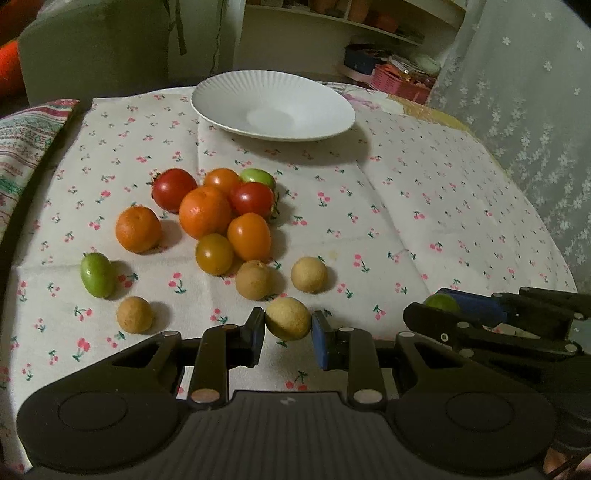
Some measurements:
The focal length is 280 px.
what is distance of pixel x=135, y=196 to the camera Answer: From the lens, pixel x=135, y=196 is about 23.4 centimetres away.
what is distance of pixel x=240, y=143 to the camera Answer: From the lens, pixel x=240, y=143 is about 31.4 centimetres away.
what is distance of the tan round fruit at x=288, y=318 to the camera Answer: From the lens, the tan round fruit at x=288, y=318 is about 14.0 centimetres away.
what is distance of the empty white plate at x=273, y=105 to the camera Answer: From the lens, the empty white plate at x=273, y=105 is about 37.0 centimetres away.
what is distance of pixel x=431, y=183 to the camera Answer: From the lens, pixel x=431, y=183 is about 34.9 centimetres away.
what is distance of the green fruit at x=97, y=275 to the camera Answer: From the lens, the green fruit at x=97, y=275 is about 15.6 centimetres away.
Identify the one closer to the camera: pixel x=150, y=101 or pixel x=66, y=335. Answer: Of pixel x=150, y=101 and pixel x=66, y=335, the lower depth value goes to pixel x=66, y=335.
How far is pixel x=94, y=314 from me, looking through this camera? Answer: The depth of pixel x=94, y=314 is 15.8 centimetres.
